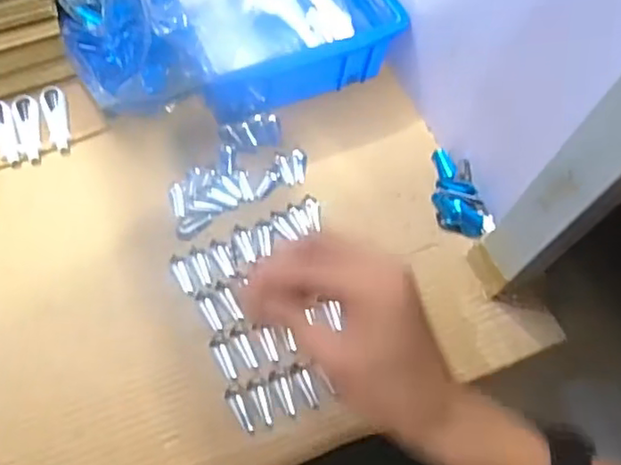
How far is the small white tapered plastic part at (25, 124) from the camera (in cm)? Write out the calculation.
Edge pixels: (25, 95), (31, 162)
True span ≈ 6.9 cm
Apparent span = √((31 − 25)² + (162 − 95)²) = 67 px
Focal length ≈ 630 px
Distance = focal length × true span ÷ apparent span = 630 × 6.9 ÷ 67 = 64.9 cm
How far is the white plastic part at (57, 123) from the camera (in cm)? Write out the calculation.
Edge pixels: (51, 86), (61, 152)
True span ≈ 6.9 cm
Apparent span = √((61 − 51)² + (152 − 86)²) = 67 px
Distance = focal length × true span ÷ apparent span = 630 × 6.9 ÷ 67 = 64.9 cm
